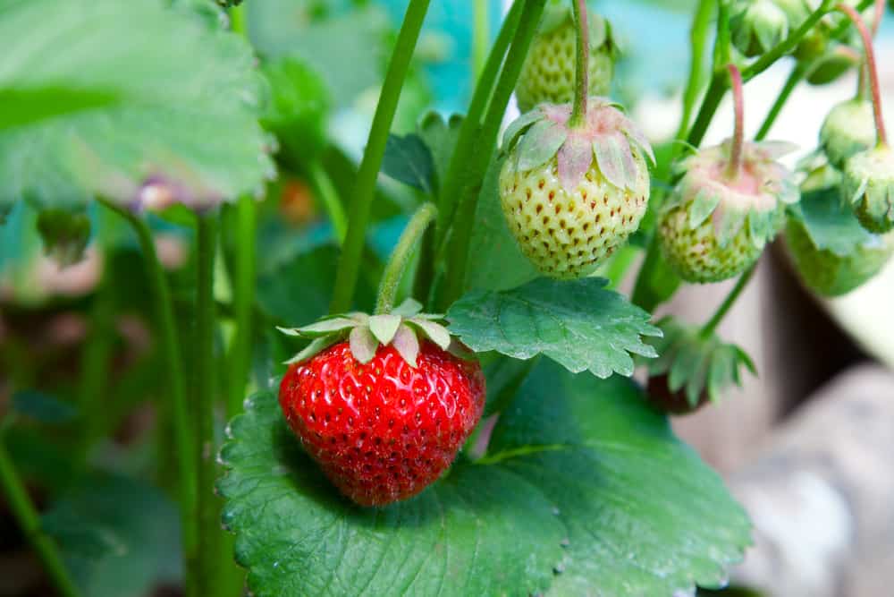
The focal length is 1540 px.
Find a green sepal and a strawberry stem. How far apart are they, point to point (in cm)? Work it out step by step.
Green sepal: at (374, 333), depth ≈ 24.9 cm
Strawberry stem: at (739, 124), depth ≈ 25.6 cm
Difference across the image ≈ 6.9 cm
Depth difference = 25.6 − 24.9 = 0.7 cm
Distance = √(difference across the image² + depth difference²) = √(6.9² + 0.7²) = 6.9 cm
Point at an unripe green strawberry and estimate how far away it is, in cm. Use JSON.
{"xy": [573, 185], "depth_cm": 24.1}
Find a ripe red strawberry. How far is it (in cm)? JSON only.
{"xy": [383, 409], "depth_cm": 25.0}
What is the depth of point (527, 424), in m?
0.304
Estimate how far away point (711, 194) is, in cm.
26.0
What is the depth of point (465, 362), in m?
0.260
